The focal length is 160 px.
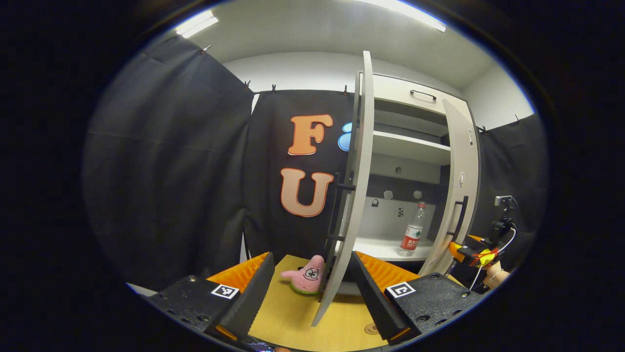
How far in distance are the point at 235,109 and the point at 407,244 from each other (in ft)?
3.770

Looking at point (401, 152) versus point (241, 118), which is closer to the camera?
point (401, 152)

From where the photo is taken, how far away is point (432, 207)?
2.017ft

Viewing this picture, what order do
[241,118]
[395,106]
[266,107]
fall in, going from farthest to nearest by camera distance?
[266,107] → [241,118] → [395,106]

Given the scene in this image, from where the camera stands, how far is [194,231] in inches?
21.30

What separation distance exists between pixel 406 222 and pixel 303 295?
1.998 ft

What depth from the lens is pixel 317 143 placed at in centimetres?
88.7

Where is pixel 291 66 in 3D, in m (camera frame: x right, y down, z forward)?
(-0.187, -1.158, 1.066)

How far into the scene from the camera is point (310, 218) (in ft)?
2.780

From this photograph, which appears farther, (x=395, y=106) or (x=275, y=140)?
(x=275, y=140)

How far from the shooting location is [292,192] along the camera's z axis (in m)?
0.878

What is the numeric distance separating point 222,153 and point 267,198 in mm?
400

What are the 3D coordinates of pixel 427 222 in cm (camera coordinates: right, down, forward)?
(60.0, 25.6, 61.4)

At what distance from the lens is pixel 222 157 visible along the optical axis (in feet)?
2.375

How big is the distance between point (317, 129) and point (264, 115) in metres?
0.395

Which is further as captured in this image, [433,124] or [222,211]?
[222,211]

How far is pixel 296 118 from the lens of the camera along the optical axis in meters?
0.940

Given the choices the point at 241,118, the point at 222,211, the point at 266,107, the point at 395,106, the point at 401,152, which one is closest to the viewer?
the point at 395,106

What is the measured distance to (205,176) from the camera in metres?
0.620

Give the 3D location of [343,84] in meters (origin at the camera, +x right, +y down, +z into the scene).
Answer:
(0.238, -0.788, 0.942)

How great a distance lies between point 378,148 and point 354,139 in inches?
10.80

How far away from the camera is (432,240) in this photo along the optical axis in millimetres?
537

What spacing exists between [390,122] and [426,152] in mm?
249
